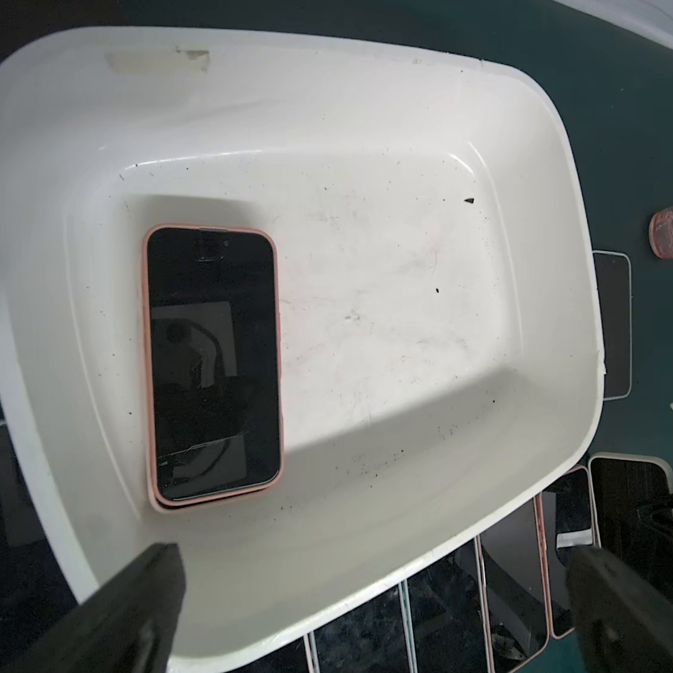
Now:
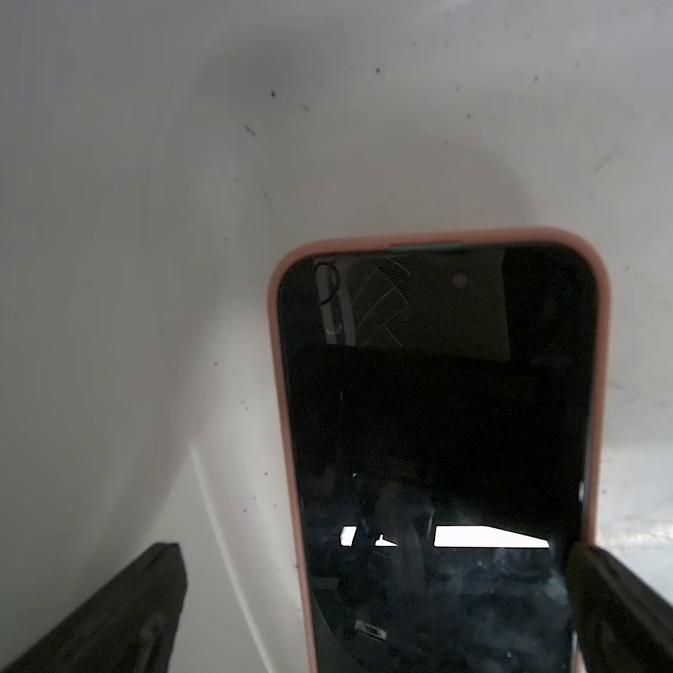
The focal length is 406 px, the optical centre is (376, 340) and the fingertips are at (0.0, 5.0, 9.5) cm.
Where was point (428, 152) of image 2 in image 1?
[210, 201]
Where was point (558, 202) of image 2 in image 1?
[260, 226]
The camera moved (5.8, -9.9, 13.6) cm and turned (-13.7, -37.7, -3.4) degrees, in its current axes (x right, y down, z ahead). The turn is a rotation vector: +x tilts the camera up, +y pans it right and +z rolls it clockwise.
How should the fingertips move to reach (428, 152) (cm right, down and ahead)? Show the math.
Match in image 1: (210, 201)
Lens distortion: small
Without the rotation = (210, 201) rotated by (13.7, 37.7, 3.4) degrees = (499, 83)
Disparity in x = 499 - 428 = 71 px
Pixels from centre = 499 - 376 = 123 px
Depth = (focal length * move right - pixels from centre * move ahead) / disparity = (406 * 5.8 - 123 * 13.6) / 71 = (2354.8 - 1672.8) / 71 = 682 / 71 = 9.6 cm
Right of the camera: about 1.2 cm
Down from the camera: about -4.2 cm
Offset = (right, down, depth) - fingertips = (1.2, -4.2, 9.6) - (0.0, 5.0, 9.5) = (1.2, -9.2, 0.1) cm
Between the fingers? no
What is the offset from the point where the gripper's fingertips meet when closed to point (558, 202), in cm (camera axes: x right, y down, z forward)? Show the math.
Match in image 1: (260, 226)
Lens distortion: small, but non-square pixels can throw off triangulation
Depth: about 9.7 cm
Right of the camera: about 4.4 cm
Down from the camera: about -3.1 cm
Offset = (right, down, depth) - fingertips = (4.4, -3.1, 9.7) - (0.0, 5.0, 9.5) = (4.4, -8.1, 0.2) cm
Between the fingers? no
